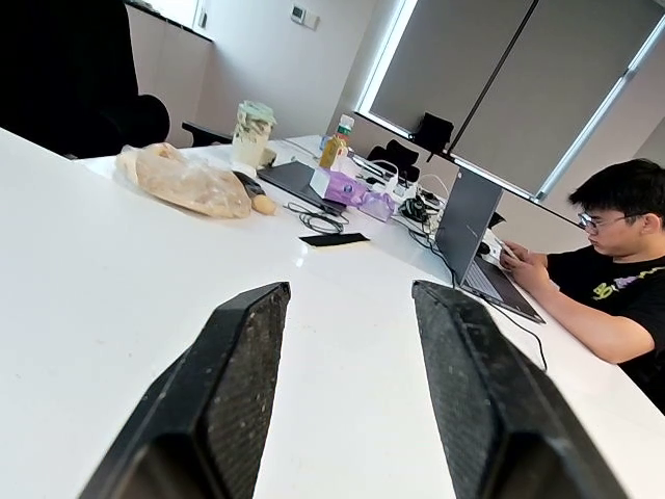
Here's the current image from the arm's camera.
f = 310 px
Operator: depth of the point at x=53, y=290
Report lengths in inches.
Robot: Approximately 10.8 in.
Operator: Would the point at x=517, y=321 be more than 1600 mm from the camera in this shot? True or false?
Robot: False.
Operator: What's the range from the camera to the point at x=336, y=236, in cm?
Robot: Approximately 67.3 cm.
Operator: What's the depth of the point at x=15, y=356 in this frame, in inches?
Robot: Approximately 8.6 in.
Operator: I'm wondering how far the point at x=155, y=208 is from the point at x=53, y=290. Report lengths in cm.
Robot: Approximately 21.7 cm.
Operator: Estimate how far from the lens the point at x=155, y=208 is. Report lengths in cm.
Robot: Approximately 46.2 cm.
